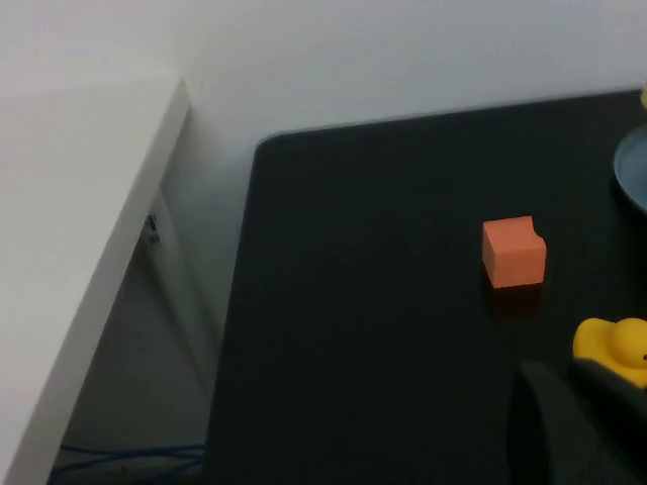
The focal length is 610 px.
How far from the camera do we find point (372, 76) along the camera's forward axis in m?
0.640

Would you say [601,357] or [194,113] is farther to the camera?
[194,113]

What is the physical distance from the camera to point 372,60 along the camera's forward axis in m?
0.629

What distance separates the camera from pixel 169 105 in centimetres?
60.9

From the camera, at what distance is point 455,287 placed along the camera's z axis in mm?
459

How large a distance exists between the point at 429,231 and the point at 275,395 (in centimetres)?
19.6

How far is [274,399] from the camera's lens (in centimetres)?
40.1

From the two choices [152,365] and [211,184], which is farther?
[152,365]

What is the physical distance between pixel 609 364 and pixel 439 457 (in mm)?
117

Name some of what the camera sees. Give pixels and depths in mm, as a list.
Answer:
- orange cube [515,252]: 437 mm
- rubber duck [618,349]: 367 mm

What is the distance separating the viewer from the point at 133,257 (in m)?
0.690

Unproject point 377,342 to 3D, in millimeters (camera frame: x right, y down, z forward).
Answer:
(36, 65, 427)

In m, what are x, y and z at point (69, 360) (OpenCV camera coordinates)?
(-0.162, 0.070, 0.391)

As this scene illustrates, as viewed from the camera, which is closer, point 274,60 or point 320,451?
point 320,451

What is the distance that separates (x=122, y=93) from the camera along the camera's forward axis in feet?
2.112

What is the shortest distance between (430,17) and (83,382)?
453 millimetres

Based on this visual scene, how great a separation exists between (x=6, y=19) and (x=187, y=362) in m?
0.487

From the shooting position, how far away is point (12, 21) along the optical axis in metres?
0.608
